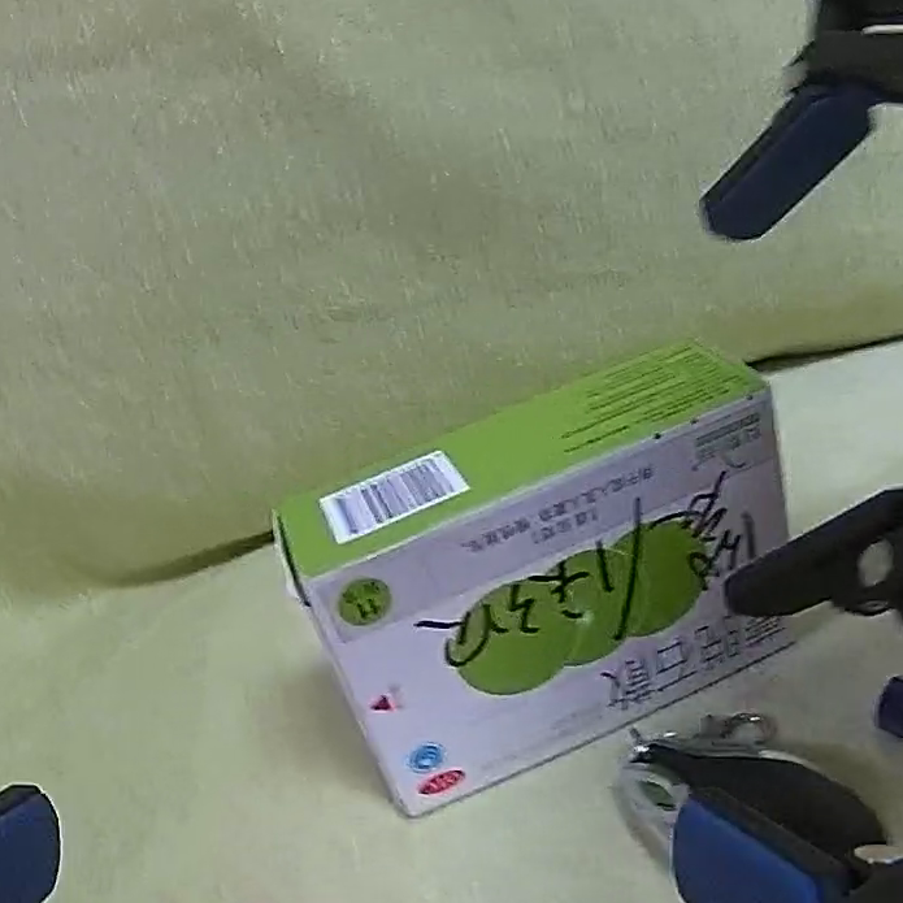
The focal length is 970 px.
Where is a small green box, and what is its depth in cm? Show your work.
Position in the image: (513, 587)
Edges: (333, 665), (780, 476)
Size in the image = √((780 − 333)² + (665 − 476)²) = 485 px
Physical size ≈ 12.0 cm
Depth = focal length × physical size ÷ size in the image = 970 × 12.0 ÷ 485 = 24.0 cm
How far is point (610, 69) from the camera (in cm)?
30.9
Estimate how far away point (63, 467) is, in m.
0.390
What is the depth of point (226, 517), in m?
0.407
